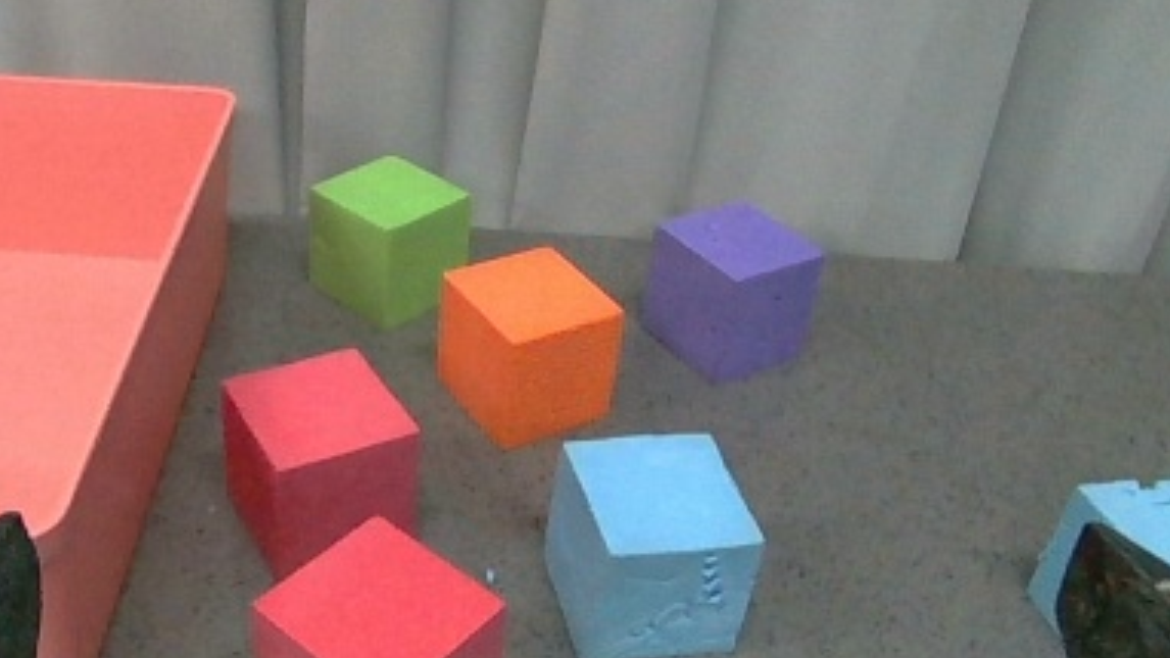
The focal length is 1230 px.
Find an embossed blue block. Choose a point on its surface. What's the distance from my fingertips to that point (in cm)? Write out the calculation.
Where the fingertips would meet: at (550, 561), depth ≈ 10.2 cm
Embossed blue block: at (650, 534), depth ≈ 42.7 cm
Forward = object depth - fingertip depth = 42.7 - 10.2 = 32.5 cm
Right of the fingertips ≈ 6.8 cm
Down from the fingertips ≈ 4.9 cm
Straight-line distance = √(forward² + right² + down²) = √(32.5² + 6.8² + 4.9²) = 33.6 cm
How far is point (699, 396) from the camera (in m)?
0.598
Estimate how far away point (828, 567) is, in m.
0.502
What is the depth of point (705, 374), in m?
0.612
